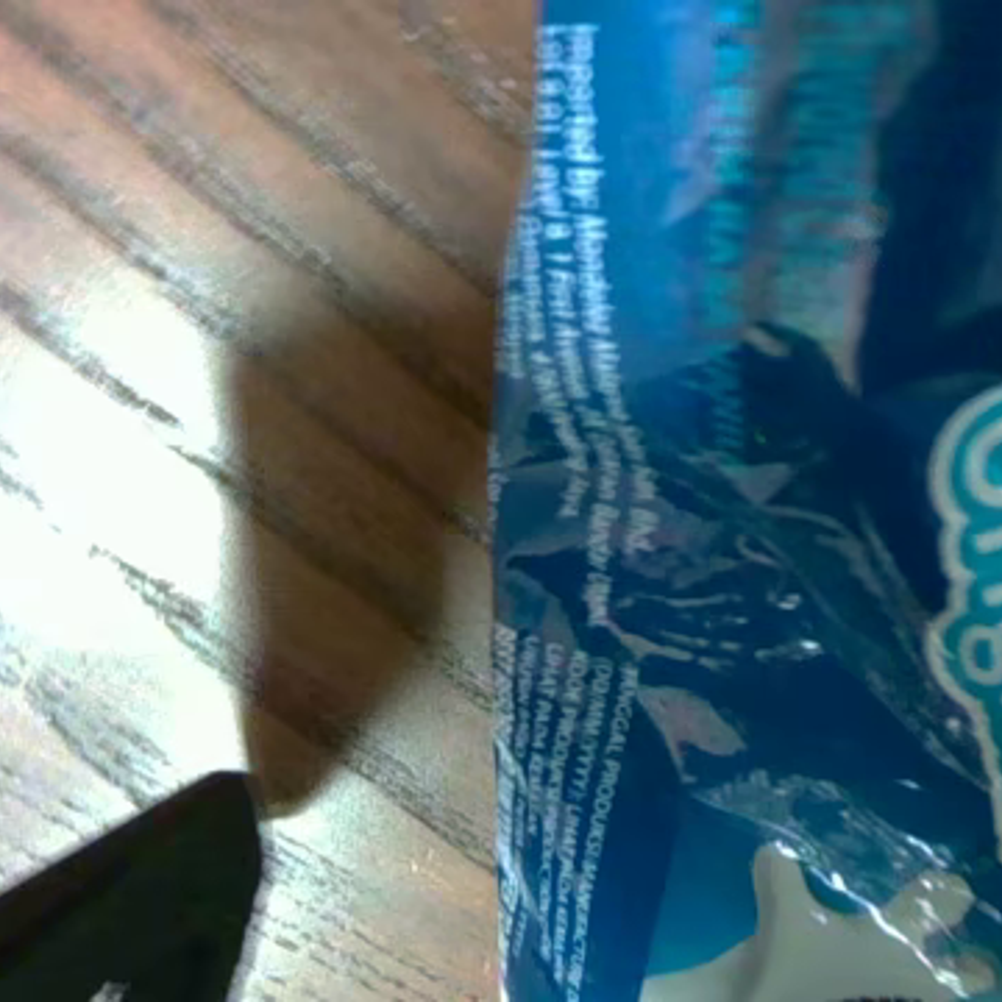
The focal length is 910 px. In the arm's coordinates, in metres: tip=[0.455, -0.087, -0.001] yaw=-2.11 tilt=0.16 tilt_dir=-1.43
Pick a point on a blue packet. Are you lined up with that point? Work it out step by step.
Blue packet: pixel (889, 218)
Going straight down, the gripper lands at: (609, 773)
Offset right in the picture ≈ 0.010 m
Offset up in the picture ≈ 0.062 m
Picture right, in the arm's axes = (cos(yaw), sin(yaw)) = (cos(-2.11), sin(-2.11)) = (-0.513, -0.858)
Picture up, in the arm's axes = (-sin(yaw), cos(yaw)) = (0.858, -0.513)
Move = offset right · picture right + offset up · picture up = 0.010 · (-0.513, -0.858) + 0.062 · (0.858, -0.513) = (0.048, -0.040) m
Goal = tip + move = (0.455, -0.087) + (0.048, -0.040) = (0.503, -0.127) m
Distance to move = √(0.048² + (-0.040)²) = 0.062 m
Lined up (within 0.02 m)? 0.062 ≥ 0.02, so no
